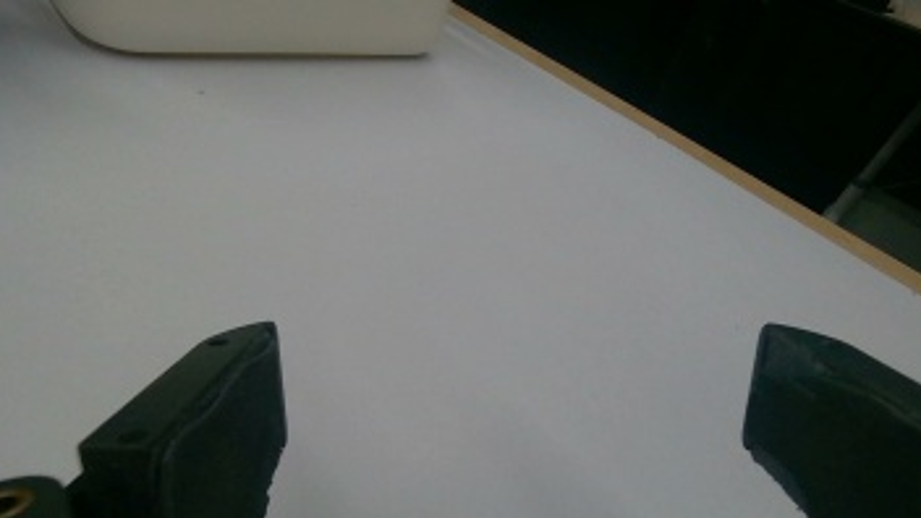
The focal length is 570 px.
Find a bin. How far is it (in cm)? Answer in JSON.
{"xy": [252, 30], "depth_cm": 33.0}
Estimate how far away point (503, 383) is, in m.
0.201
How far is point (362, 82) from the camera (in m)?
0.364
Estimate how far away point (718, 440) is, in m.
0.209
